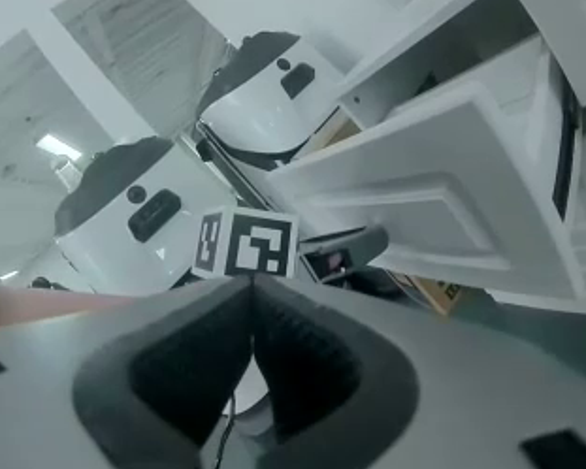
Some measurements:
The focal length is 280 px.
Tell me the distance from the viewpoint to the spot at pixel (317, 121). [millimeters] 921
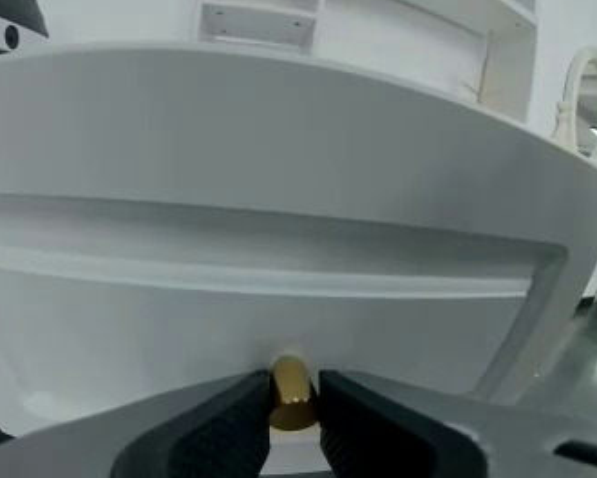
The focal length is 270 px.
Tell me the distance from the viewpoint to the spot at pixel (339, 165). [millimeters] 103
